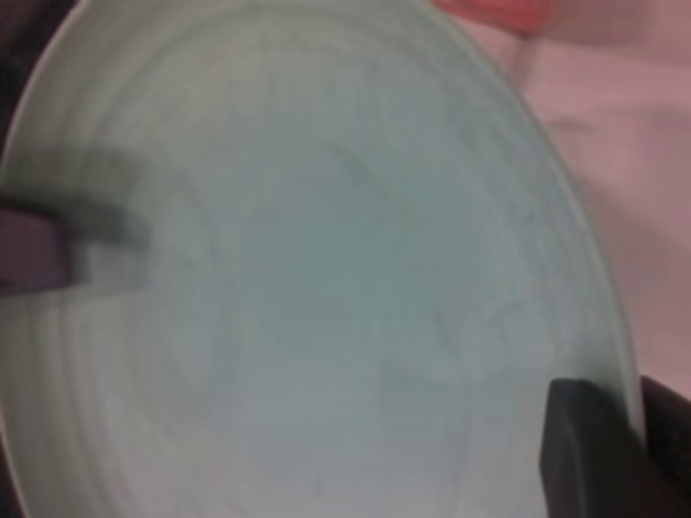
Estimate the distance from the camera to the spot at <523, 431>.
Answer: roughly 130 mm
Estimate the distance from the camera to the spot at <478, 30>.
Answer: roughly 344 mm
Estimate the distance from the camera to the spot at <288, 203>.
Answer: roughly 164 mm
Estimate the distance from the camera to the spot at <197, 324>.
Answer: roughly 187 mm
